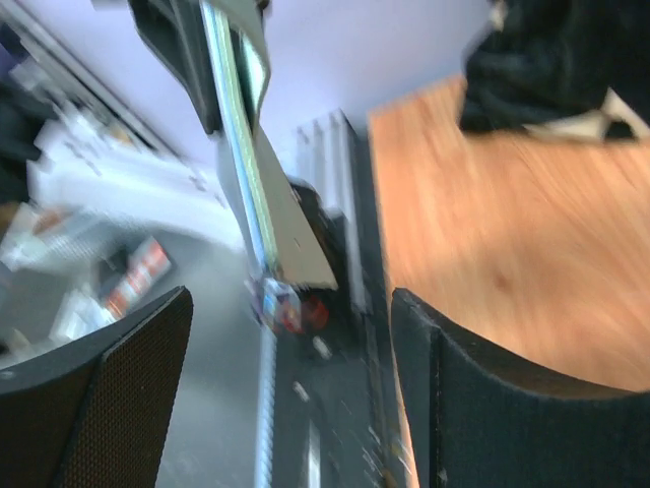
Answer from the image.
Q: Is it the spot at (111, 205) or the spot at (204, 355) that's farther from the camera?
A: The spot at (204, 355).
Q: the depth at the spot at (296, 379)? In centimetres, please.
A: 49.2 centimetres.
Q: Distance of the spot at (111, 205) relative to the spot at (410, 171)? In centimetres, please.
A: 39.1 centimetres.
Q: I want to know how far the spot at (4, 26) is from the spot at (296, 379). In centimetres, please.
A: 40.8 centimetres.
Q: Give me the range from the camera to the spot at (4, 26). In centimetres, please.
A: 28.1 centimetres.
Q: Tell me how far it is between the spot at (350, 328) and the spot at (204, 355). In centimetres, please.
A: 22.1 centimetres.
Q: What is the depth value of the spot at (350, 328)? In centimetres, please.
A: 49.7 centimetres.
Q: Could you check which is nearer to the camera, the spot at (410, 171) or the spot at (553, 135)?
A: The spot at (553, 135).
